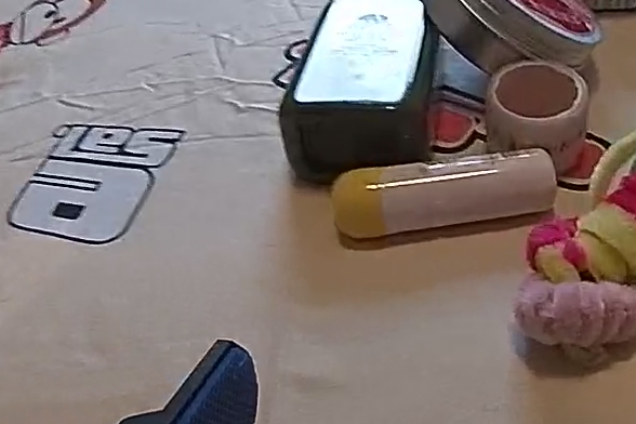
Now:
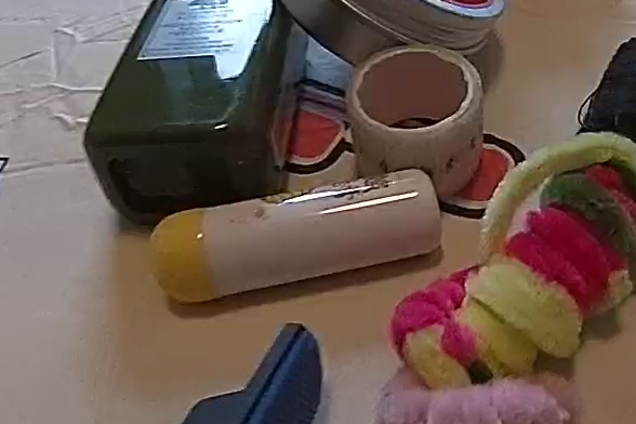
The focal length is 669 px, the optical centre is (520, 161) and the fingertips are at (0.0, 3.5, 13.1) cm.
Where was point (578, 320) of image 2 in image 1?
out of view
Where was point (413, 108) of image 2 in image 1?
[536, 105]
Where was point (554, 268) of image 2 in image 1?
out of view
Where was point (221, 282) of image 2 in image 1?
[390, 223]
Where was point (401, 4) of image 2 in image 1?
[528, 28]
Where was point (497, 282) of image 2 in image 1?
[601, 217]
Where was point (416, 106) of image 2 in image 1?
[538, 103]
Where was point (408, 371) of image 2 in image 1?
[537, 274]
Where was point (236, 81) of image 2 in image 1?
[402, 76]
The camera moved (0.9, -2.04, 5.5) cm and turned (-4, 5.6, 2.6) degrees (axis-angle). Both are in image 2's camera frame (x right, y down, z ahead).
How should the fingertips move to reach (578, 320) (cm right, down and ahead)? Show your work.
Same point in image 1: out of view, so can't triangulate
Depth by eye ≈ 12.1 cm
Right of the camera = (x - centre x) × depth / focal length = (578 - 520) × 12.1 / 669 = 1.0 cm
Down from the camera = (y - centre y) × depth / focal length = (320 - 161) × 12.1 / 669 = 2.9 cm
From the fingertips = (right, down, depth) - fingertips = (1.0, 2.9, 12.1) - (0.0, 3.5, 13.1) = (1.0, -0.6, -1.0) cm
Between the fingers? yes
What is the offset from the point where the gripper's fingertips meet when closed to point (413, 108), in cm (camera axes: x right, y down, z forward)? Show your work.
Same point in image 1: (536, 105)
Lens distortion: small
With the camera's turn undone = (536, 105) rotated by (4, -5.6, -2.6) degrees = (467, 58)
Shift in x = 467 - 413 = 54 px
Pixels from centre = 467 - 520 = -53 px
Depth = (focal length × move right - pixels from centre × move ahead) / shift = (669 × 0.9 - (-53) × 5.5) / 54 = (602.1 - (-291.5)) / 54 = 893.6 / 54 = 16.5 cm
Right of the camera = (x - centre x) × depth / focal length = (413 - 520) × 16.5 / 669 = -2.6 cm
Down from the camera = (y - centre y) × depth / focal length = (108 - 161) × 16.5 / 669 = -1.3 cm
From the fingertips = (right, down, depth) - fingertips = (-2.6, -1.3, 16.5) - (0.0, 3.5, 13.1) = (-2.6, -4.8, 3.4) cm
Between the fingers? no
